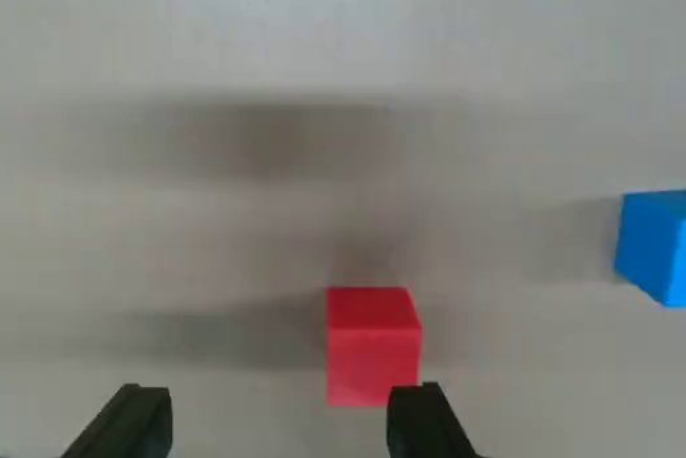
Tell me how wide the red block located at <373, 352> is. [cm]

Looks like 3.4 centimetres.

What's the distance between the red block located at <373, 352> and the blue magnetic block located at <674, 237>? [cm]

11.5 centimetres

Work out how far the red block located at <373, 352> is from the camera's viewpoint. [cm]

18.7 centimetres.

